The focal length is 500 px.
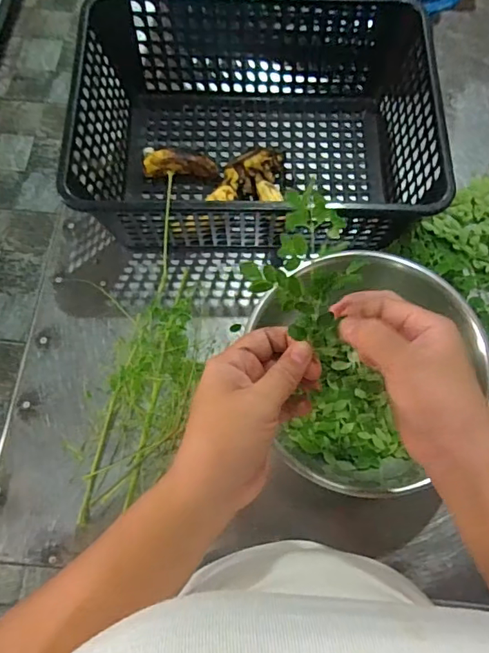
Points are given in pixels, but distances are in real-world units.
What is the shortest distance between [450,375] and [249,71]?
49.9 centimetres

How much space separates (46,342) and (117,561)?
1.046 ft

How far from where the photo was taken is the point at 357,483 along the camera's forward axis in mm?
440

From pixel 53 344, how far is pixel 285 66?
42.7 centimetres

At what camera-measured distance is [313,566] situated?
29.3 cm

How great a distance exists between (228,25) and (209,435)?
0.51m

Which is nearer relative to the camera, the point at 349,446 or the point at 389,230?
the point at 349,446

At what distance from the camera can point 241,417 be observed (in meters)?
0.27

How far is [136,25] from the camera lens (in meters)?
0.57

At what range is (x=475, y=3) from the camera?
0.72 m

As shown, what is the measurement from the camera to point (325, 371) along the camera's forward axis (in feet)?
1.58

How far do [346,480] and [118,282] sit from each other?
1.036 feet

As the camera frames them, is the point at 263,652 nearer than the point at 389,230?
Yes

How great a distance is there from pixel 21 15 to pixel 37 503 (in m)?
2.02

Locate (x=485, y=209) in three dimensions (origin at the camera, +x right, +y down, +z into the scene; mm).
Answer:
(278, -135, 574)

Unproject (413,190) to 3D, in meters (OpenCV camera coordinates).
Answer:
(0.176, -0.141, 0.521)

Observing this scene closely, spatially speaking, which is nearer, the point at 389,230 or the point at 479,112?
the point at 389,230

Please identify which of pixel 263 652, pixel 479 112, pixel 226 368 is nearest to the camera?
pixel 263 652

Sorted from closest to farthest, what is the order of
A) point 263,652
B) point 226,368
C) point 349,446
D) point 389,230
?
point 263,652 < point 226,368 < point 349,446 < point 389,230

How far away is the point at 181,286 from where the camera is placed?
1.808 ft

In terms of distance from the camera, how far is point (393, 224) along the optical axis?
1.689ft

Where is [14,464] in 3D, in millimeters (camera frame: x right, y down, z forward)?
(-219, 132, 482)

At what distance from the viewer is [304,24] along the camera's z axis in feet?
1.94
